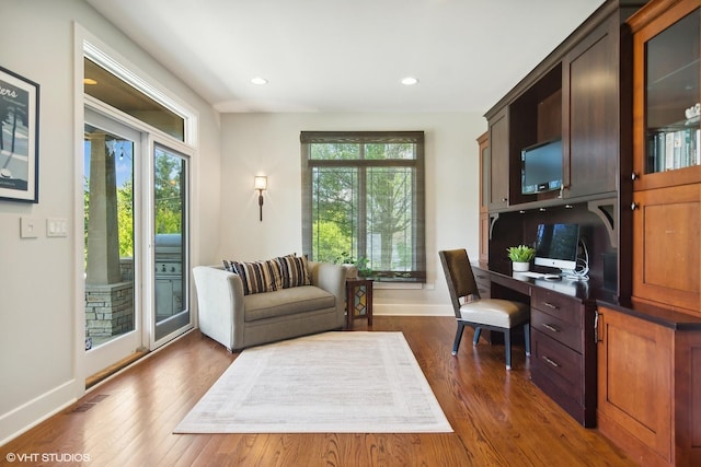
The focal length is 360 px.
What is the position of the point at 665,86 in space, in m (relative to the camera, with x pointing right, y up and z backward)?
(1.59, 0.74, -1.79)

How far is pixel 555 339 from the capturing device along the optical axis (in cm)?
228

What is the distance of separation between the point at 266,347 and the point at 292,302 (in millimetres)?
476

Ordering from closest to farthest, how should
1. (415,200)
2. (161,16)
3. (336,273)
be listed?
1. (161,16)
2. (336,273)
3. (415,200)

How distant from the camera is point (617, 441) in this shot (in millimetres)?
1855

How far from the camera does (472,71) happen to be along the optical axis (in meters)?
3.44

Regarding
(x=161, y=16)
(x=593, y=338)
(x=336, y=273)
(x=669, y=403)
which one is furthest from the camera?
(x=336, y=273)

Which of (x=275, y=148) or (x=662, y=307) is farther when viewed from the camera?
(x=275, y=148)

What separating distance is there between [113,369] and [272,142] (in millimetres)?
3083

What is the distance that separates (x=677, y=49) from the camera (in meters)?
1.72

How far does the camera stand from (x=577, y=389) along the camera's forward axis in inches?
81.2

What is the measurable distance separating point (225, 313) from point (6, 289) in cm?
161

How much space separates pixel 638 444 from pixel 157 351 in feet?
11.6

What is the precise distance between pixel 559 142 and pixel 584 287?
3.67ft

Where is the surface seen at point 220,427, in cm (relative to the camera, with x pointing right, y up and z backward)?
(-73, -109, -200)

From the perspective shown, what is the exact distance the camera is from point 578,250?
2.87 m

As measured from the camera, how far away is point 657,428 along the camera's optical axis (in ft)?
5.25

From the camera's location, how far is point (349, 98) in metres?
4.18

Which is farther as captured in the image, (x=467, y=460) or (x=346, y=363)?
(x=346, y=363)

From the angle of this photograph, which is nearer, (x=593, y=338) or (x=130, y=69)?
(x=593, y=338)

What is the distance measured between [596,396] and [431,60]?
2845 millimetres

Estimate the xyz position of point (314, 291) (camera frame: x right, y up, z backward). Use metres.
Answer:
(-0.38, -0.62, -3.79)

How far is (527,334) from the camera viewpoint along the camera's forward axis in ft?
9.78
